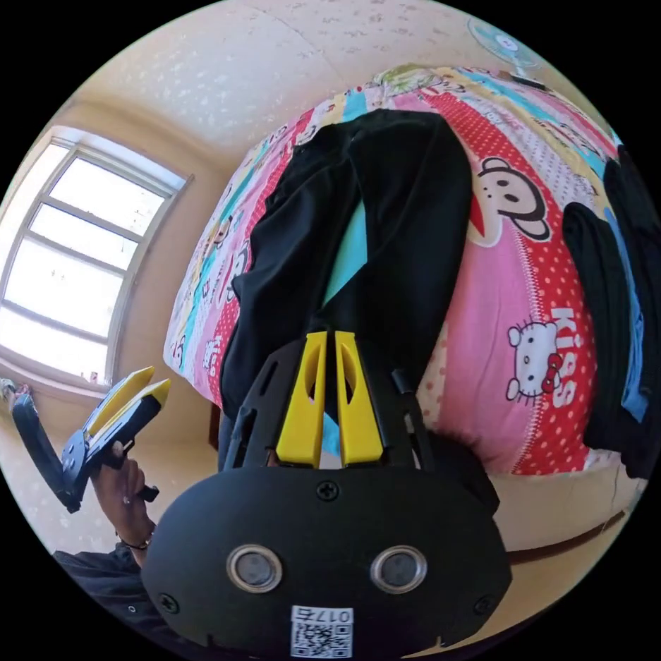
Give me the depth of the spot at (x=410, y=298). (in meters)
Answer: 0.22 m
Give me the depth of the spot at (x=161, y=437). (in meters)
Answer: 1.06 m
Give me the depth of the spot at (x=324, y=185). (in meters)
Answer: 0.35 m
Give me the depth of the spot at (x=283, y=449). (in meters)
Answer: 0.06 m
Give me the depth of the spot at (x=217, y=367). (in meters)
Answer: 0.42 m
Give me the depth of the spot at (x=465, y=413). (in meters)
Answer: 0.16 m
Less than 0.1 m from the camera: is that where the spot at (x=444, y=271) is? (Y/N)
Answer: N
